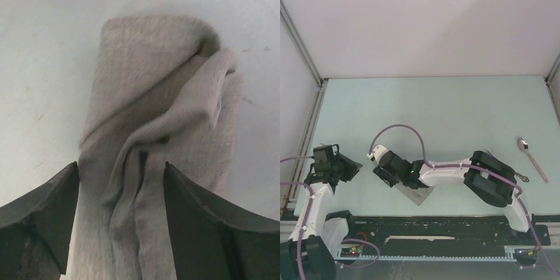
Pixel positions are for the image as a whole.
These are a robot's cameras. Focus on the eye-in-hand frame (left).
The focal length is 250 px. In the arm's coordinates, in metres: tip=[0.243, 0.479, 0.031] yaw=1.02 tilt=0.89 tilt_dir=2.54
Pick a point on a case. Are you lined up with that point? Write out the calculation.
Case: at (160, 76)
Spot straight below the gripper: (120, 168)
Gap right in the image ≈ 0.021 m
Gap up in the image ≈ 0.052 m
Image right, in the arm's axes = (cos(yaw), sin(yaw)) = (cos(1.02), sin(1.02)) = (0.523, 0.852)
Image up, in the arm's axes = (-sin(yaw), cos(yaw)) = (-0.852, 0.523)
Move = gap right * image right + gap up * image up = 0.021 * (0.523, 0.852) + 0.052 * (-0.852, 0.523) = (-0.033, 0.045) m
New position = tip + move = (0.243, 0.479) + (-0.033, 0.045) = (0.210, 0.524) m
Distance to move = sqrt((-0.033)^2 + 0.045^2) = 0.056 m
Lined up (within 0.02 m)? 0.056 >= 0.02, so no
